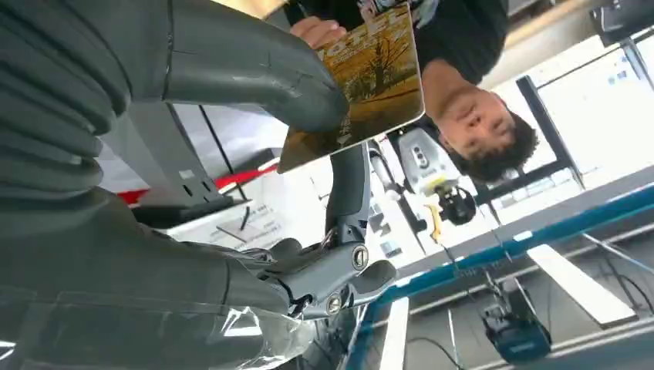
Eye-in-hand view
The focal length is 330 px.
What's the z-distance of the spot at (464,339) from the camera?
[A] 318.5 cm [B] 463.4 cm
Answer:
[A]
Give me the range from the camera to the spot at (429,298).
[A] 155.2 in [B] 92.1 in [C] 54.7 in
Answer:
[A]
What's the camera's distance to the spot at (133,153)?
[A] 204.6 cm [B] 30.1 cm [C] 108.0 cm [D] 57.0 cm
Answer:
[C]
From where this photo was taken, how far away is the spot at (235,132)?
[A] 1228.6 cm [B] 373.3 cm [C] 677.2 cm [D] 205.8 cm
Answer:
[B]
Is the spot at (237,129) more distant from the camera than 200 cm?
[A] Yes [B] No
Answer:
[A]
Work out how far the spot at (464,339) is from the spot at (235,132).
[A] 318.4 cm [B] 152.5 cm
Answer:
[A]
